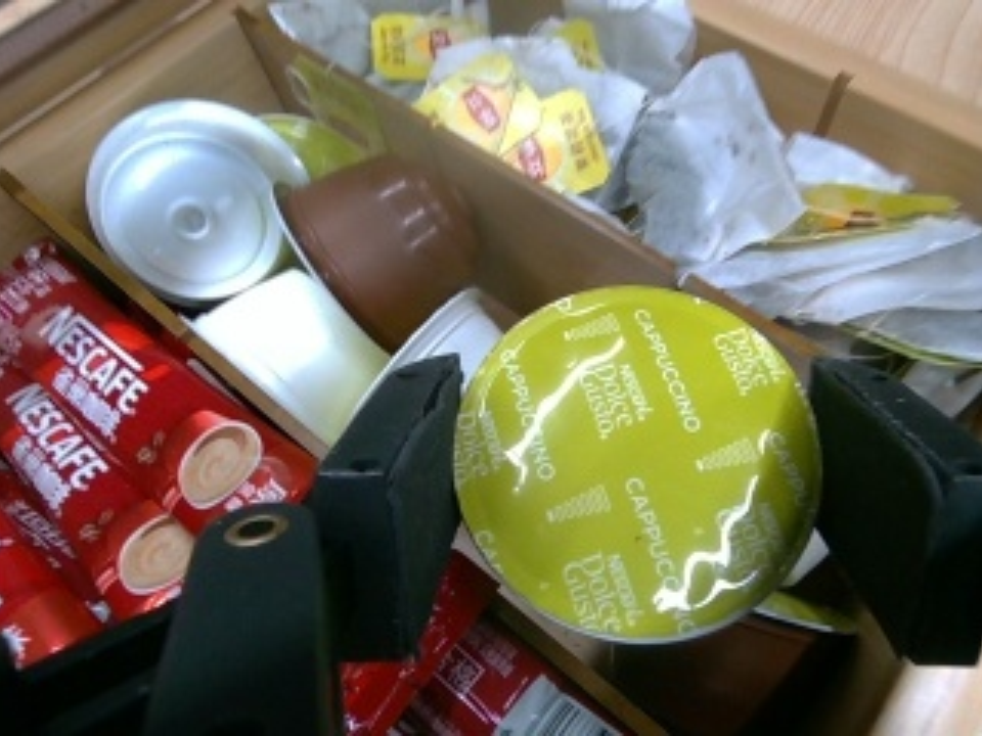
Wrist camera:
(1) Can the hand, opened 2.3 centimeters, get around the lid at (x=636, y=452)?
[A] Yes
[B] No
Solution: [B] No
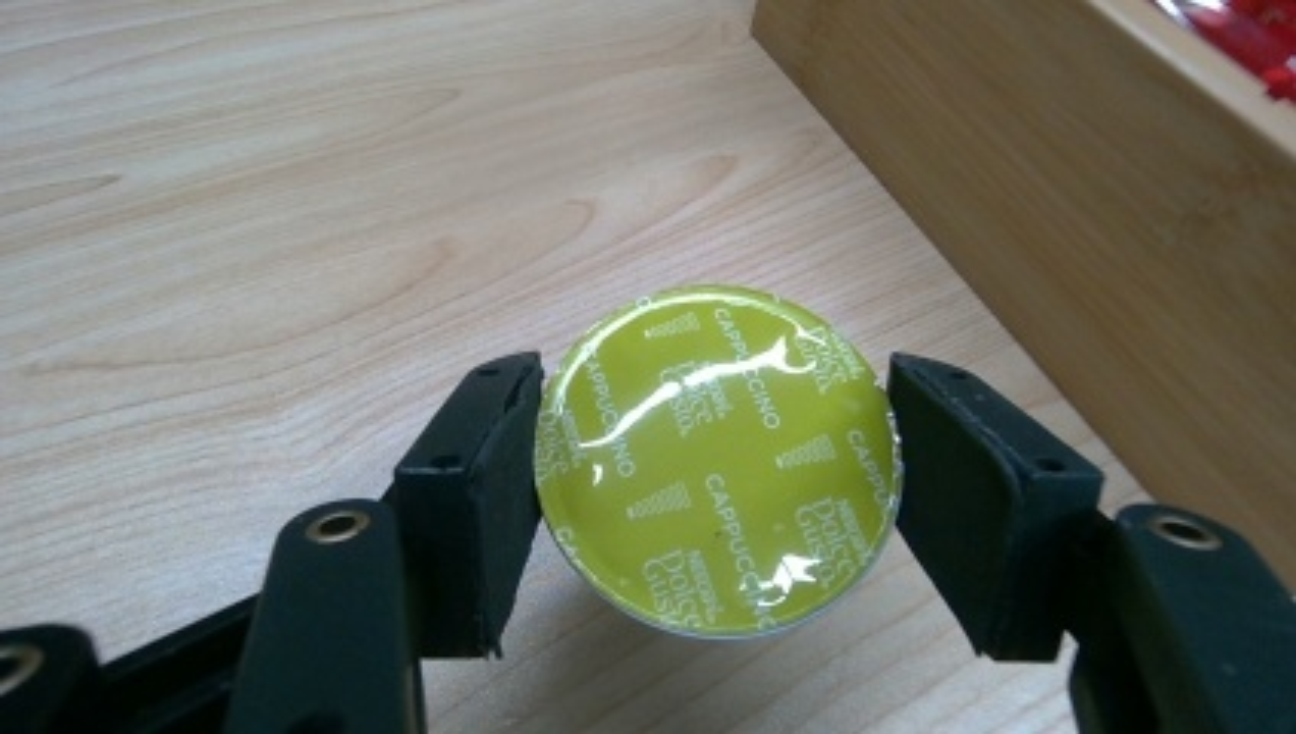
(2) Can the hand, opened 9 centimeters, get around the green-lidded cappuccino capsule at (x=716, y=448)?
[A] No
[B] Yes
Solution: [B] Yes
